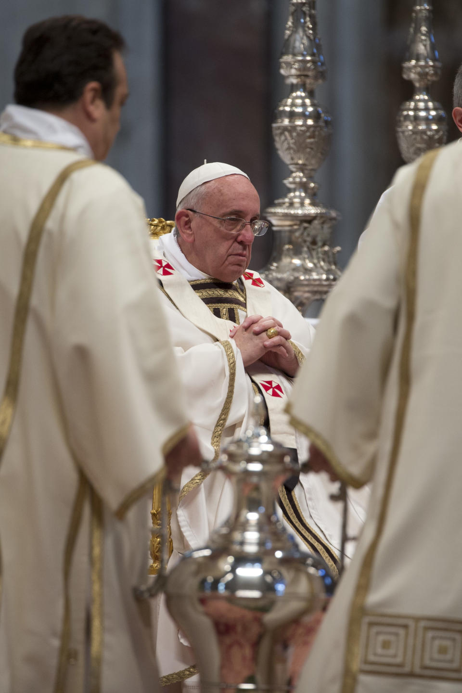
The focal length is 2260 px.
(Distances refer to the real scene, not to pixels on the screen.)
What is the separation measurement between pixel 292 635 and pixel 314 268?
22.5ft

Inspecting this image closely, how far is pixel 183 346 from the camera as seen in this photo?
904cm

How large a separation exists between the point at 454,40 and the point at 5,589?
46.6ft

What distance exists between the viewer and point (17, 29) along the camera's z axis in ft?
58.4

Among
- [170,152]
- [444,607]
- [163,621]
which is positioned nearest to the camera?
[444,607]

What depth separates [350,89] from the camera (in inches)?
735

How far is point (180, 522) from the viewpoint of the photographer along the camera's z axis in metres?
8.42

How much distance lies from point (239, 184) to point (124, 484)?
4227 mm

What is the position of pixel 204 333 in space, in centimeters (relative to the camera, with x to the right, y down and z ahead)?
(-11, -5, 919)

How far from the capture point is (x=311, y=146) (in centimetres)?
1248

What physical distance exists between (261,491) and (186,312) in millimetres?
3546

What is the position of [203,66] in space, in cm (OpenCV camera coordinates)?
(-24, -240, 1933)

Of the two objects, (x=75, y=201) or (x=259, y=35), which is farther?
(x=259, y=35)

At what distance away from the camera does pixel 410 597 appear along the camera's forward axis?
5.05 metres

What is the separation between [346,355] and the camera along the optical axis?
532cm

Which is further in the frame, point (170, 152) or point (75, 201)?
point (170, 152)

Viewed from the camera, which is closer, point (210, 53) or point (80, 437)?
point (80, 437)

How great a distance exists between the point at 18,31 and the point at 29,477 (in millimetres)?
12786

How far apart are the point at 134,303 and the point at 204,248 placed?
3982mm

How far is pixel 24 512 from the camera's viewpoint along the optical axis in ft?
17.8

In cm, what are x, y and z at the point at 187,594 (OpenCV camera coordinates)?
(-11, 61, 558)

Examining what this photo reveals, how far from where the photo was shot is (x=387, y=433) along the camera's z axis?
5273 mm

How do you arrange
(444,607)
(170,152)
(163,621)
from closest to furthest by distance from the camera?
(444,607)
(163,621)
(170,152)
